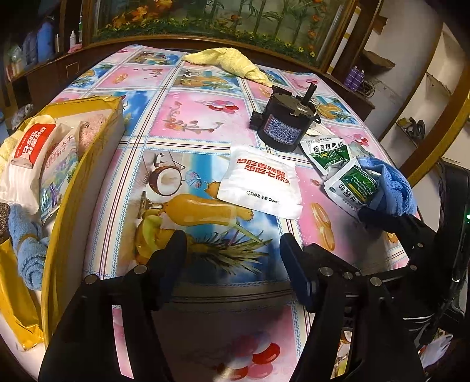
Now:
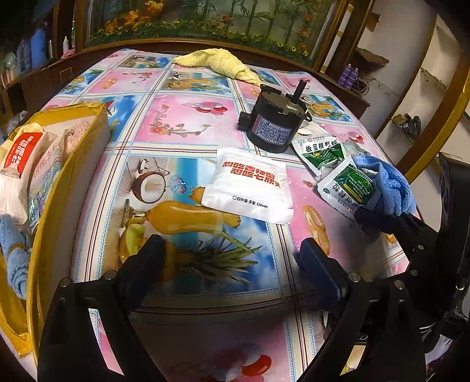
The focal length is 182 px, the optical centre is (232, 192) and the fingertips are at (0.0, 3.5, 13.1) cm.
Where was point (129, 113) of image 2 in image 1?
[142, 108]
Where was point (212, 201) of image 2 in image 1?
[227, 195]
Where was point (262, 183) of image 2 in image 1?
[273, 180]
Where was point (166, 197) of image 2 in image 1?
[182, 190]
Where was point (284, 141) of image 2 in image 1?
[294, 141]
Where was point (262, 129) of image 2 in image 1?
[274, 129]
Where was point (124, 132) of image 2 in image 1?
[138, 127]
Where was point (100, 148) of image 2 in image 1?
[114, 141]
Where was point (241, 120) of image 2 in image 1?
[253, 119]
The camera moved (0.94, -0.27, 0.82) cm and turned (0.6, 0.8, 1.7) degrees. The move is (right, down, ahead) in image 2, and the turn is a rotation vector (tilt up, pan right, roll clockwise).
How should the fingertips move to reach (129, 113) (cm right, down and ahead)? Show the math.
In image 1: (142, 108)
Lens distortion: too large to triangulate
Estimated depth ~ 20.0 cm
Right of the camera ~ -14.0 cm
Down from the camera ~ -10.6 cm
From the fingertips = (right, down, depth) - fingertips = (-14.0, -10.6, 20.0) - (0.0, 3.5, 13.1) = (-14.0, -14.1, 6.9) cm
Would closing now pinch that exact spot? no
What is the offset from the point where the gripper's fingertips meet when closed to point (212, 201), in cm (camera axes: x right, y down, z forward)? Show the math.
In image 1: (227, 195)
Lens distortion: small
Without the rotation = (227, 195) rotated by (-0.6, -0.8, -1.7) degrees = (225, 197)
Disparity in x = 225 - 212 = 13 px
Pixels from centre = 225 - 232 = -7 px
Depth = (focal length * move right - pixels from centre * move ahead) / disparity = (182 * 0.94 - (-7) * 0.82) / 13 = (171.08 - (-5.74)) / 13 = 176.82 / 13 = 13.6 cm
Right of the camera = (x - centre x) * depth / focal length = (212 - 232) * 13.6 / 182 = -1.5 cm
Down from the camera = (y - centre y) * depth / focal length = (201 - 192) * 13.6 / 182 = 0.7 cm
From the fingertips = (right, down, depth) - fingertips = (-1.5, 0.7, 13.6) - (0.0, 3.5, 13.1) = (-1.5, -2.8, 0.5) cm
Would closing now pinch that exact spot? no
